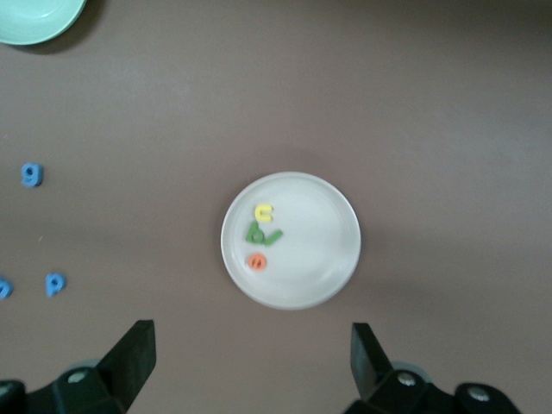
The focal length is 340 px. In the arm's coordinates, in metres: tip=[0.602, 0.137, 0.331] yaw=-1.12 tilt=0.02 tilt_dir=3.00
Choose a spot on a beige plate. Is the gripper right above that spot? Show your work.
Beige plate: pixel (319, 250)
Where the gripper would land: (271, 218)
Error right in the picture ≈ 0.071 m
Error up in the picture ≈ -0.050 m
Picture right, in the arm's axes = (cos(yaw), sin(yaw)) = (cos(-1.12), sin(-1.12)) = (0.436, -0.900)
Picture up, in the arm's axes = (-sin(yaw), cos(yaw)) = (0.900, 0.436)
Move = error right × picture right + error up × picture up = 0.071 × (0.436, -0.900) + (-0.050) × (0.900, 0.436) = (-0.014, -0.086) m
Target = tip + move = (0.602, 0.137) + (-0.014, -0.086) = (0.588, 0.051) m
Length of the move = √((-0.014)² + (-0.086)²) = 0.087 m
Lined up (within 0.02 m)? 0.087 ≥ 0.02, so no
